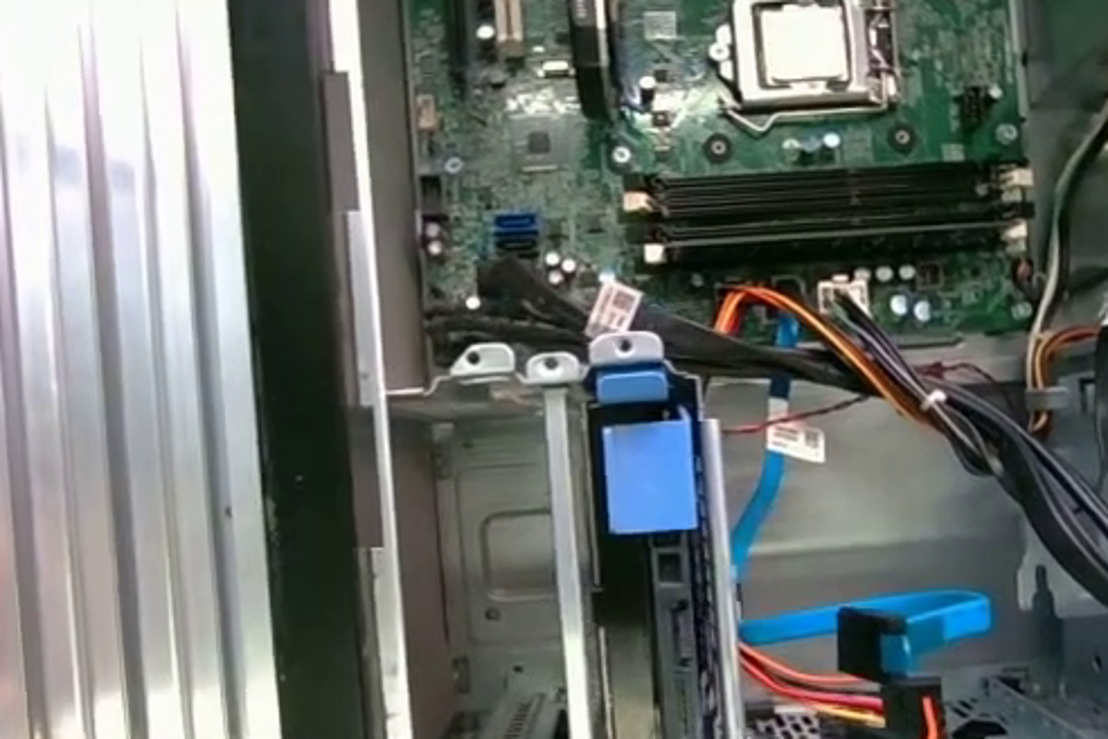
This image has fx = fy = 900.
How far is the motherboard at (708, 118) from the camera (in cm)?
36.1
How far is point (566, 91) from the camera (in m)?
0.35
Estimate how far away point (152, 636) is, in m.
0.36
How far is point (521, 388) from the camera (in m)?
0.22
